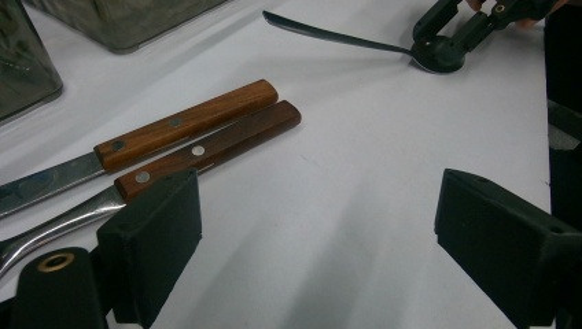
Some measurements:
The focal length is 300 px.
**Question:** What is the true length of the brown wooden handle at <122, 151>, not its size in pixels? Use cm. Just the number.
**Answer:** 9.7

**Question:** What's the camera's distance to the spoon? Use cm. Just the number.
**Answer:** 22.9

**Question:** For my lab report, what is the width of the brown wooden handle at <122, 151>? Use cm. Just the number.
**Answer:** 1.4

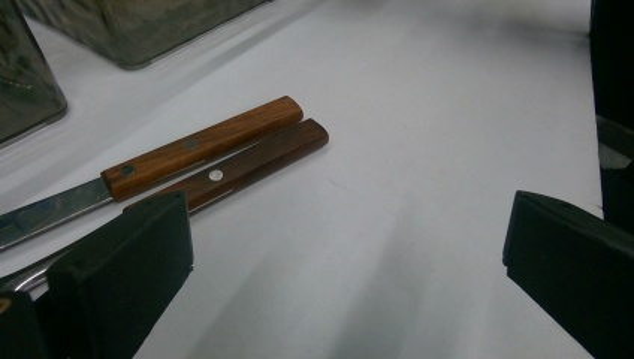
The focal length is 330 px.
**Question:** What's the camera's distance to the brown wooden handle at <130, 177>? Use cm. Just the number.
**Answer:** 13.3

